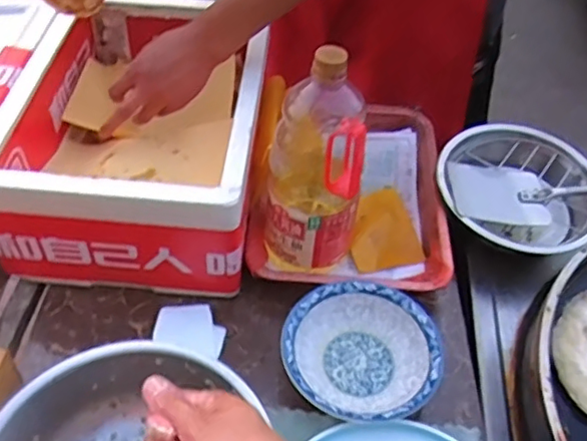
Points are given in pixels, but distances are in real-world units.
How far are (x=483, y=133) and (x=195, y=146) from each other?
42.2 centimetres

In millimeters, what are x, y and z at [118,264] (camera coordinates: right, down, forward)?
(-206, 51, 709)

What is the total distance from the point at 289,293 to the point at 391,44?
0.51 meters

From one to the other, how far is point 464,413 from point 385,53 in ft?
2.07

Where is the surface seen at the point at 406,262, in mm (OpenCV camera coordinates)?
(149, 55, 796)

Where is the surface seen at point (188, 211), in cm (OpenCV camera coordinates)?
(-11.3, -0.9, 64.7)

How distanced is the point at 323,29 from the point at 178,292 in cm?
55.6

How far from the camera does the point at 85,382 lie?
1.993ft

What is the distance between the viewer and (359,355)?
701 millimetres

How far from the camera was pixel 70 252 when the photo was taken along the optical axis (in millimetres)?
699

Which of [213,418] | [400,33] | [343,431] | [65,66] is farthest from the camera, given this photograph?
[400,33]

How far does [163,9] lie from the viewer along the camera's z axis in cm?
86.9

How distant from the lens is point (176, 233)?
670 mm

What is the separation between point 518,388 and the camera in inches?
28.04

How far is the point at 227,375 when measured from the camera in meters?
0.58

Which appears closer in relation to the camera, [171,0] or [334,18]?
[171,0]

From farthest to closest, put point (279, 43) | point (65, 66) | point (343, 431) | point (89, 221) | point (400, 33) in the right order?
point (279, 43) > point (400, 33) > point (65, 66) > point (89, 221) > point (343, 431)

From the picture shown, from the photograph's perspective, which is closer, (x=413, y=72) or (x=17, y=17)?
(x=17, y=17)

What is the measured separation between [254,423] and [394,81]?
0.83 metres

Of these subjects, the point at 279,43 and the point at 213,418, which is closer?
the point at 213,418

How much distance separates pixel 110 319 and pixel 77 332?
0.132ft

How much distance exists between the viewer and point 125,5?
868 millimetres

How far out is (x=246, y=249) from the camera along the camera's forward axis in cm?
74.1
